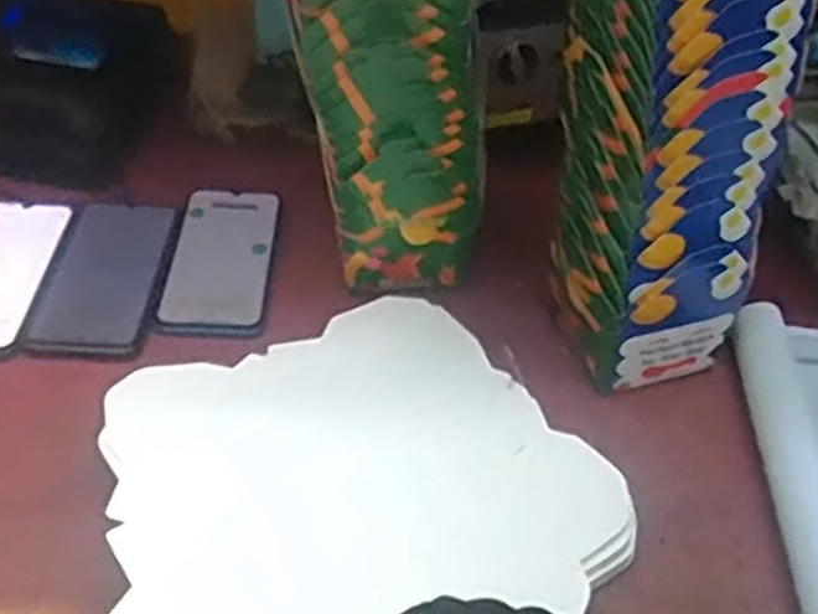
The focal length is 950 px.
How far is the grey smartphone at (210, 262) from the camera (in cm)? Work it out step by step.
Opposite edges: (219, 190), (219, 334)
Real size across the view ≈ 11.2 cm
Size in pixels = 334 - 190 = 144 px
Distance = focal length · real size / size in pixels = 950 · 11.2 / 144 = 73.9 cm
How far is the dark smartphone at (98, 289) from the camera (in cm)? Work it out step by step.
Opposite edges: (121, 205), (75, 356)
Real size across the view ≈ 11.8 cm
Size in pixels = √((121 - 75)² + (356 - 205)²) = 158 px
Distance = focal length · real size / size in pixels = 950 · 11.8 / 158 = 70.9 cm
